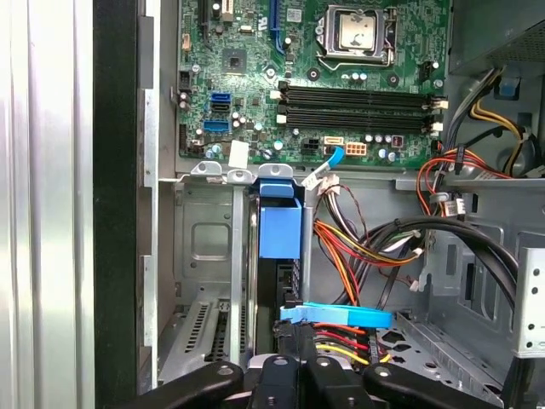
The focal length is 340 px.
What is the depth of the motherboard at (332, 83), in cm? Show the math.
Actual size ~ 24.6 cm
Edges: (178, 82), (442, 84)
Apparent size = sqrt((442 - 178)**2 + (84 - 82)**2) = 264 px
Distance = focal length * actual size / apparent size = 340 * 24.6 / 264 = 31.7 cm
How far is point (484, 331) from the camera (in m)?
0.26
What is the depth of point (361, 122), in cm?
30.8
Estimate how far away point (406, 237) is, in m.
0.31
